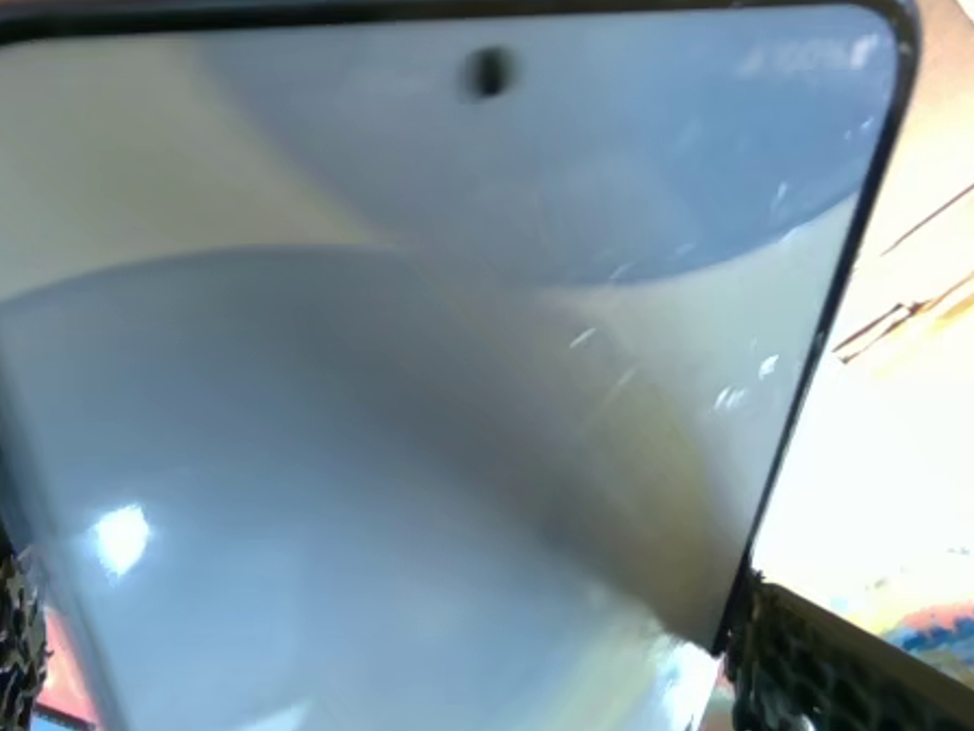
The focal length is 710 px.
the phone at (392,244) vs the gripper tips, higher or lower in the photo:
Higher.
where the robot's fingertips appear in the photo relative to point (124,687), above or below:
Above.
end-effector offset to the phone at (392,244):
Right 0 cm, up 5 cm, back 0 cm.
